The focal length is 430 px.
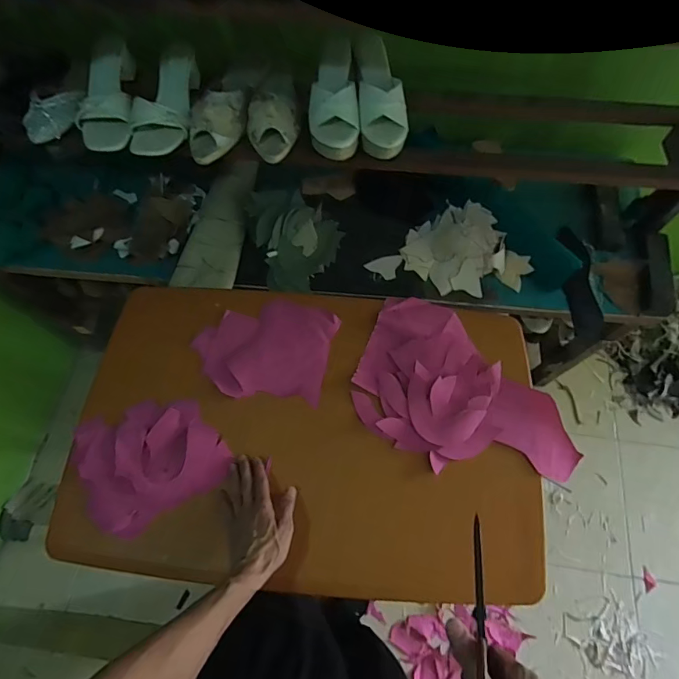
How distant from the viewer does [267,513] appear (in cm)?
58.7

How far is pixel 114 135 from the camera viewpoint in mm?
717

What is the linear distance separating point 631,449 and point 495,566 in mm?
980

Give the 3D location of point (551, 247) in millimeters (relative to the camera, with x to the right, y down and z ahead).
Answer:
(438, -189, 890)

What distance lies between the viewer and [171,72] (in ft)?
2.418

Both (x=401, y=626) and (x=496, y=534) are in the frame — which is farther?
(x=401, y=626)

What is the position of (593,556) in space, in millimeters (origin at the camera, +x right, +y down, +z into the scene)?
(732, 623, 1239)

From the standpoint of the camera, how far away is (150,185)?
0.981 m

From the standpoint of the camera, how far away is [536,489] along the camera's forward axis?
0.655 meters

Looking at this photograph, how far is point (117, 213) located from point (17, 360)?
0.465 meters

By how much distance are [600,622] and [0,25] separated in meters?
1.882

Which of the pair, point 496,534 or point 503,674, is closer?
point 503,674

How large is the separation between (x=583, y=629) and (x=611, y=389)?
28.50 inches

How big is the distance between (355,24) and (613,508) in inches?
55.53

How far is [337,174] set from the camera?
40.03 inches

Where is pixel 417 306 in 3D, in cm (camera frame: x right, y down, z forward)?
(14.2, -6.0, 78.3)

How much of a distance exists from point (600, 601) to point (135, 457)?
1284 mm

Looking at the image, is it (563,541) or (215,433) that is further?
(563,541)

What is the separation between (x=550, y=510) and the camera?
1.280 metres

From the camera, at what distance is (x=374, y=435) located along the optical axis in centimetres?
69.5

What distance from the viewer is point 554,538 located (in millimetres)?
1267

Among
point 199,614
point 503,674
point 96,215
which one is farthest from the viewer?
point 96,215

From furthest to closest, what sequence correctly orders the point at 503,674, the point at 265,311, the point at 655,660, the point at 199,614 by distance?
1. the point at 655,660
2. the point at 265,311
3. the point at 199,614
4. the point at 503,674
